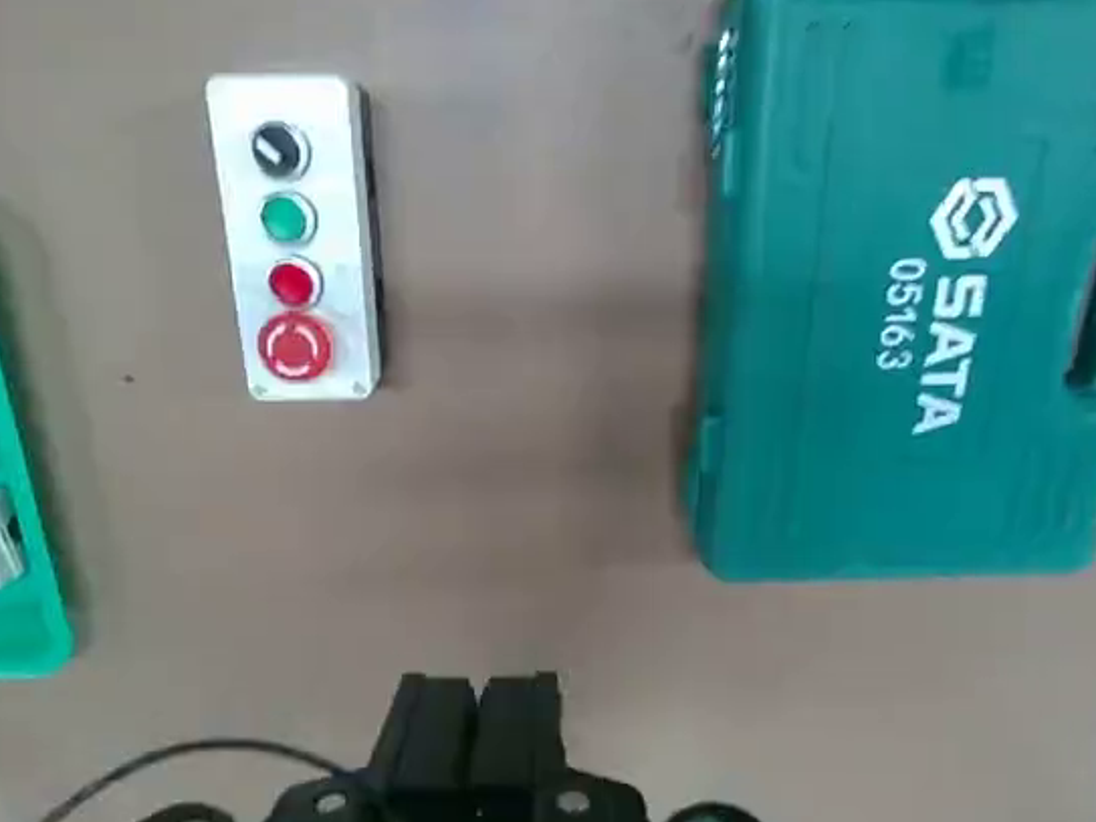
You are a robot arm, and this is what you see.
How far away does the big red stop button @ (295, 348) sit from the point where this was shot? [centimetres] Approximately 42.0 centimetres.
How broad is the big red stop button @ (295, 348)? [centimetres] Approximately 3.9 centimetres.
